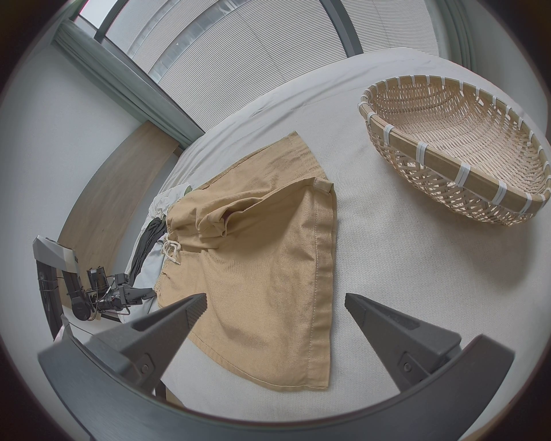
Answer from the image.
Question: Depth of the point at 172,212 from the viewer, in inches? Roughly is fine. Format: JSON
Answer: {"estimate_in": 14}

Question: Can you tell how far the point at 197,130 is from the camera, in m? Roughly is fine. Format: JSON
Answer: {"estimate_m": 1.10}

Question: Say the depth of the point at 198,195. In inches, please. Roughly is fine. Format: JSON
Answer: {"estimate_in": 15}

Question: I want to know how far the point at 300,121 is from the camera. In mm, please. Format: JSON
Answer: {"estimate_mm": 341}

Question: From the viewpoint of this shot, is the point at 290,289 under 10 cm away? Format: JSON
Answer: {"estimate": false}

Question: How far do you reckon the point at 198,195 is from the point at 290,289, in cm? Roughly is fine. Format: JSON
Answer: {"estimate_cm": 36}

